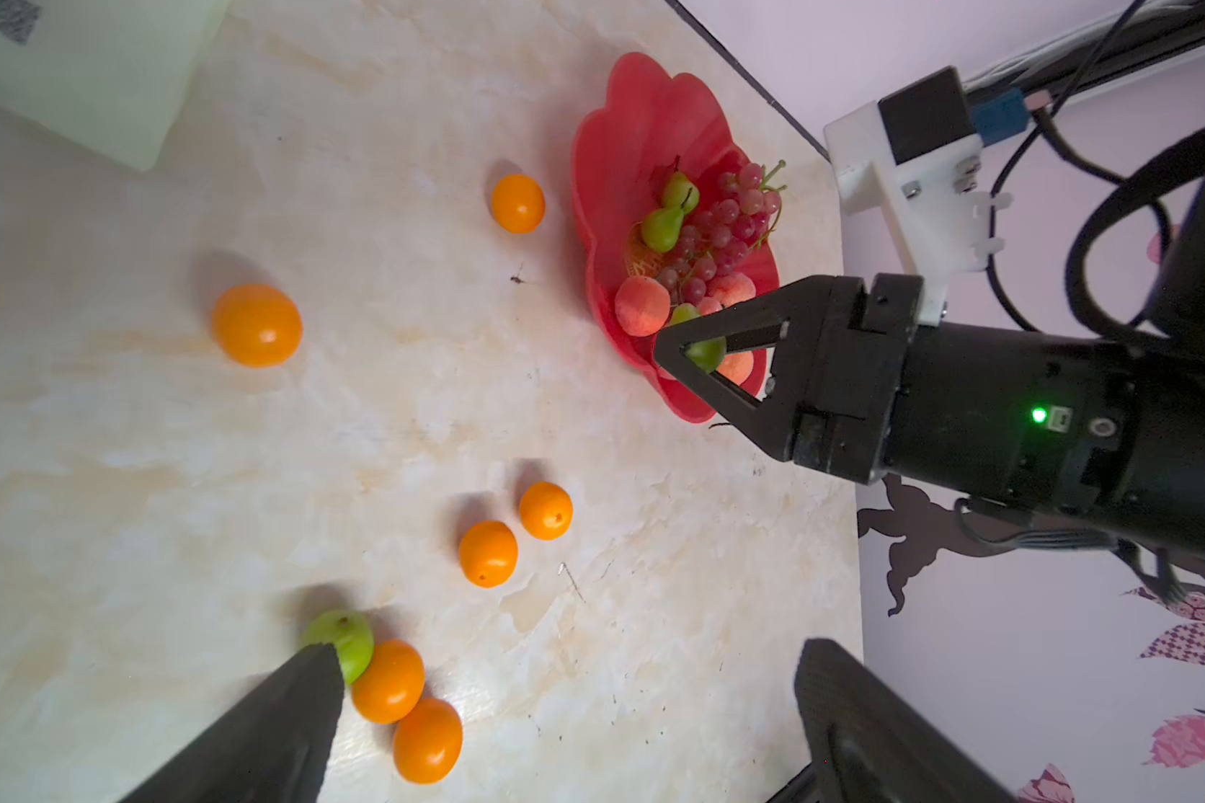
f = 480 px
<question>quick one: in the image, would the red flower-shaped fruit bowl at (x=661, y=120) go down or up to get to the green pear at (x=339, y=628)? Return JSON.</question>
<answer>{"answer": "down"}</answer>
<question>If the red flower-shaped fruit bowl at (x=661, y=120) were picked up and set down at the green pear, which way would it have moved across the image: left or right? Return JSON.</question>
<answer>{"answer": "left"}</answer>
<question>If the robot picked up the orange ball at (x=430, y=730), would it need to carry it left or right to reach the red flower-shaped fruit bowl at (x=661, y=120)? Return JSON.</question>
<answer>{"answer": "right"}</answer>
